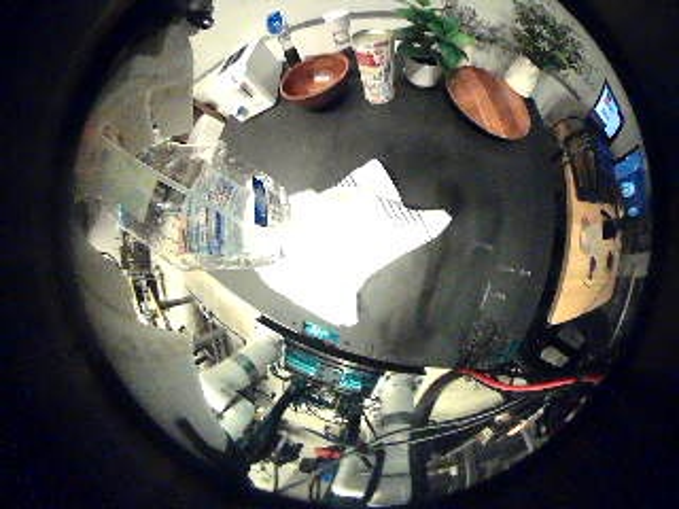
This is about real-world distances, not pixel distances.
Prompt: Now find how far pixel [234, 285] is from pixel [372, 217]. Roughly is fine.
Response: about 47 cm

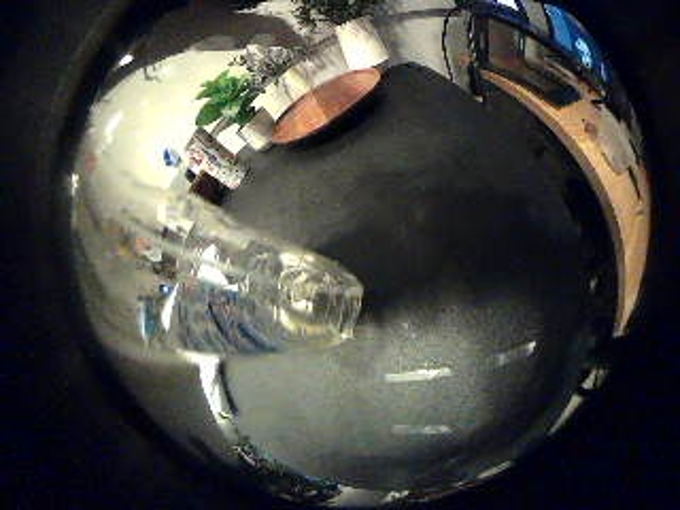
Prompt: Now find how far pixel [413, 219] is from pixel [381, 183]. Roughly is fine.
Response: about 6 cm

